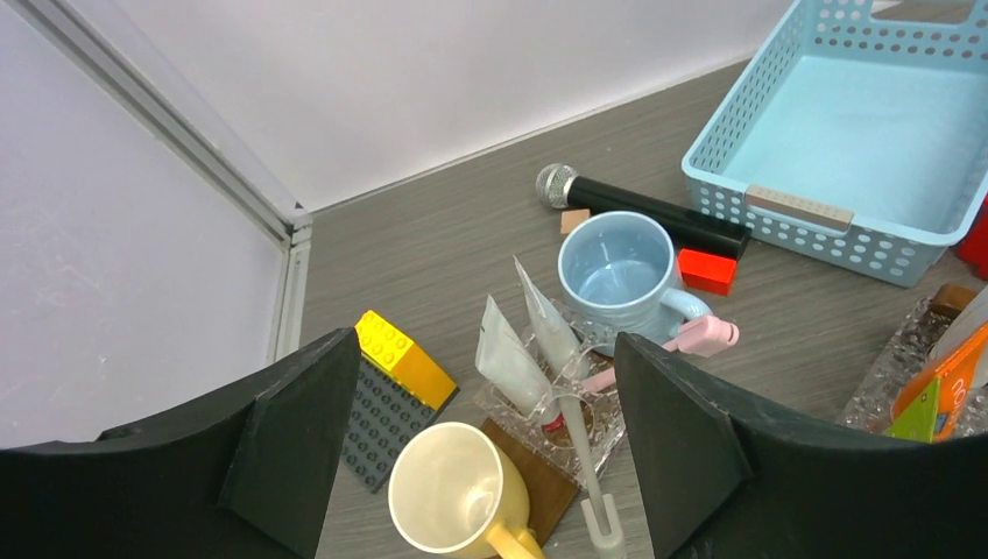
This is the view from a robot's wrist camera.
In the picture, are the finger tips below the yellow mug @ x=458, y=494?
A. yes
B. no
B
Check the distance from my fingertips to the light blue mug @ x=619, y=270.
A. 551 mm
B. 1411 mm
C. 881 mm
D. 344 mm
D
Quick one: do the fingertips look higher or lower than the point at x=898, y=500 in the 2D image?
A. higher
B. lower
A
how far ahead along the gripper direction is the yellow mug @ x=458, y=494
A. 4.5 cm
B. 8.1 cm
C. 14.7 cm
A
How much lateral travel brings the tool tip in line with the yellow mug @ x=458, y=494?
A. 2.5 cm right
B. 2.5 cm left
B
